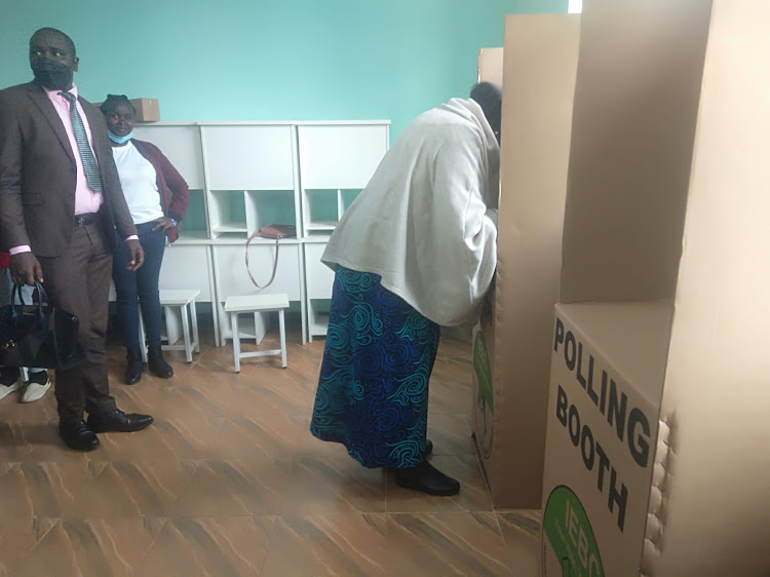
Q: Check whether the black flat shoe at (427, 481) lies at a greater depth than the woman in red cardigan. (Y/N)
A: N
Q: Tell me how far into the scene the black leather shoe at (118, 422) sits, measured from the camera. Answer in cm. Reply in plain English.
A: From the viewpoint of this photo, the black leather shoe at (118, 422) is 310 centimetres away.
Q: the depth at the cardboard box at (526, 257)? Answer in cm. Reply in plain English.
A: The z-distance from the camera to the cardboard box at (526, 257) is 235 centimetres.
Q: How distant is the black leather shoe at (118, 422) from the white shawl at (430, 216)? Answer in cm. Reply in plain English.
A: The black leather shoe at (118, 422) lies at a distance from the white shawl at (430, 216) of about 172 centimetres.
Q: How far into the scene is the white shawl, counting from the camera? Answer in cm. Reply in plain English.
A: The z-distance from the camera to the white shawl is 238 centimetres.
Q: how far is the woman in red cardigan at (154, 230) from the black flat shoe at (427, 481) in real life
Answer in cm. Reply in plain English.
A: The Euclidean distance from the black flat shoe at (427, 481) to the woman in red cardigan at (154, 230) measures 201 centimetres.
Q: I need to know: is the spot at pixel (131, 461) over 140 centimetres from the camera? (Y/N)
A: Y
Q: What's the distance from my viewpoint to the spot at pixel (601, 139)? Answer in cm. Reply in plain English.
A: From the viewpoint of this photo, the spot at pixel (601, 139) is 141 centimetres away.
